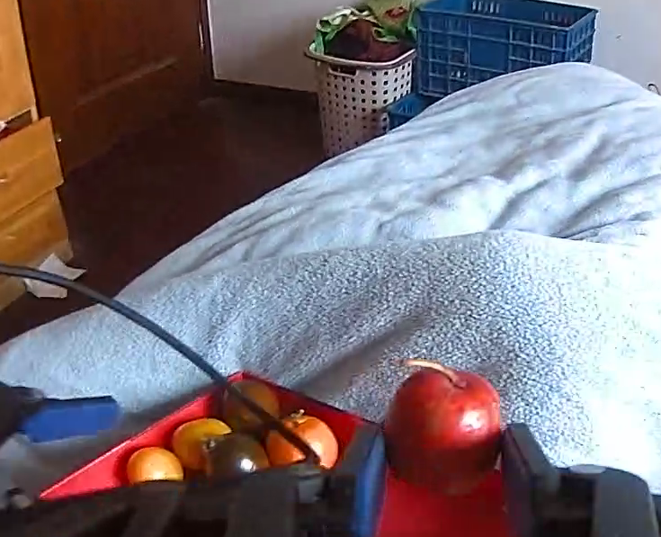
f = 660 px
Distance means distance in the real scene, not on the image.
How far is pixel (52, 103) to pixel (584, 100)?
6.2 ft.
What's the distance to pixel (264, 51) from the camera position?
8.4 ft.
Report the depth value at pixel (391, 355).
1.2 ft.
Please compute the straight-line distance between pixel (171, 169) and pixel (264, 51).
2.2 ft.
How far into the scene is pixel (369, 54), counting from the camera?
6.1 ft.
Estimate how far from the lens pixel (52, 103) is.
7.1 ft.
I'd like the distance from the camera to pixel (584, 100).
2.9 ft.
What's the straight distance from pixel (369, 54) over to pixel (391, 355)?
5.3 ft.
